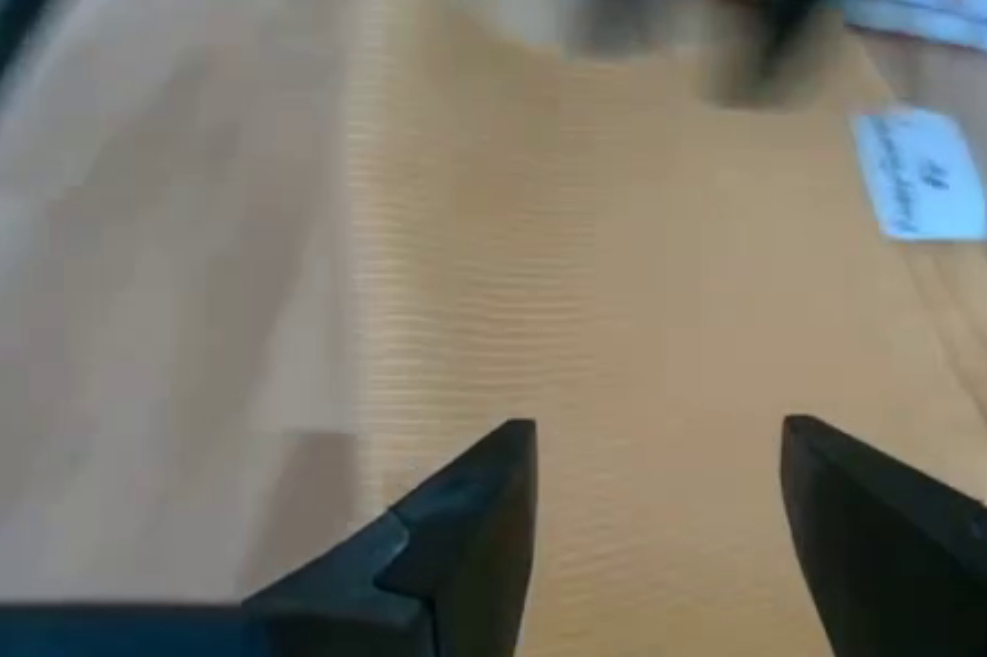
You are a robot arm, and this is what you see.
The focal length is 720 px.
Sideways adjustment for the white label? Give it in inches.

Should be 4.4in right.

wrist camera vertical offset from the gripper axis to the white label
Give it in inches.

It's 0.8in up.

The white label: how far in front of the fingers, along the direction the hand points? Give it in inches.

6.9in or so.

